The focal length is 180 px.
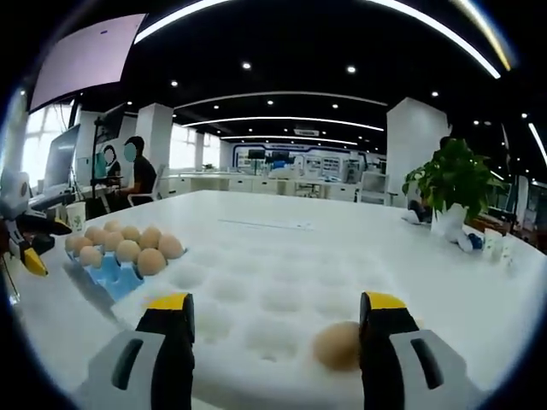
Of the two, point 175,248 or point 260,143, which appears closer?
point 175,248

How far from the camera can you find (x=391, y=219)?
0.63 m

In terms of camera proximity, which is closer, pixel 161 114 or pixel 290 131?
pixel 161 114

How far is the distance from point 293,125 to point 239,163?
2.12m

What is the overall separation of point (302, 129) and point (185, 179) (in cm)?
398.1

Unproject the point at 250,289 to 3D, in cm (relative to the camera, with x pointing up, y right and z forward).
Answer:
(-8.1, -2.7, 17.5)

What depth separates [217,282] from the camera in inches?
7.02

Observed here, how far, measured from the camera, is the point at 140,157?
1.54 m

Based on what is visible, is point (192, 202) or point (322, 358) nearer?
point (322, 358)

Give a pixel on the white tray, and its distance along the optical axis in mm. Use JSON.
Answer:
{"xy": [282, 289], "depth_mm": 178}

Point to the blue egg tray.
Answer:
(116, 275)

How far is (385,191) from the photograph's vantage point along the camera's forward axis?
260.6cm

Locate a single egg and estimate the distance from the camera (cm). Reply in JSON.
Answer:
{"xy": [338, 345], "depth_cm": 9.0}

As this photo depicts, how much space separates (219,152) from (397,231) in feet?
19.11

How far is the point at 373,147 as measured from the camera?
5034mm

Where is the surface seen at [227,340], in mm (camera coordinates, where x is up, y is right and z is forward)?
(-95, -36, 105)

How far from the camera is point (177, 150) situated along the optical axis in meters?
4.73

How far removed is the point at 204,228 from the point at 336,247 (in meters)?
0.32

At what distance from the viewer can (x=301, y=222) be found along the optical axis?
53.9 centimetres

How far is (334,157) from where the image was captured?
545.3 cm
